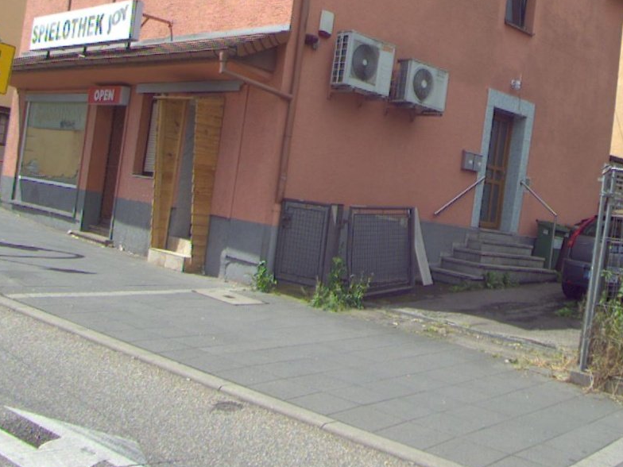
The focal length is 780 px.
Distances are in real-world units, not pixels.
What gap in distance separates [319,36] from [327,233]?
275cm

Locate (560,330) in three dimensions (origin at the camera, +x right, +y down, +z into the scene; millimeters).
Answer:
(3130, 1183, 9596)

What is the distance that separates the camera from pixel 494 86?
44.2ft

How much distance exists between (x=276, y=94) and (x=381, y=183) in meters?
2.38

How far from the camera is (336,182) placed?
11.4 meters

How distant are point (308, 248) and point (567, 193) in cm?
664

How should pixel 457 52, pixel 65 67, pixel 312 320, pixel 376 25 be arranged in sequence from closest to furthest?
pixel 312 320
pixel 376 25
pixel 457 52
pixel 65 67

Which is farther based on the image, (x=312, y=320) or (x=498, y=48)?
(x=498, y=48)

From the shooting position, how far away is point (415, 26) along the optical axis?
12110mm

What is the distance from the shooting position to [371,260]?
12.0 meters

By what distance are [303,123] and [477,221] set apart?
415 centimetres

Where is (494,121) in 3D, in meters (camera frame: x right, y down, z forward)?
(3.28, -1.93, 13.65)

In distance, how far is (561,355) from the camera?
7.91 meters

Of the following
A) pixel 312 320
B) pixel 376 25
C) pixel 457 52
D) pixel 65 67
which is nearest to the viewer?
pixel 312 320

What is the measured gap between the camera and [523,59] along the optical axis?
13.9 m

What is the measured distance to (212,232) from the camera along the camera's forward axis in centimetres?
1169

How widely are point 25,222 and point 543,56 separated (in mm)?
10661

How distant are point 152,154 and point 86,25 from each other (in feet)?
7.77

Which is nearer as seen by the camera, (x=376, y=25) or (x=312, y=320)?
(x=312, y=320)

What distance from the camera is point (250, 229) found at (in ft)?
35.8

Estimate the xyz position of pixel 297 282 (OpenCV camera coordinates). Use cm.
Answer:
(-16, 62, 1049)

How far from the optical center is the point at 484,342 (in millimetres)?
8515

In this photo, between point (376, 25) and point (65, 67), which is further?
point (65, 67)
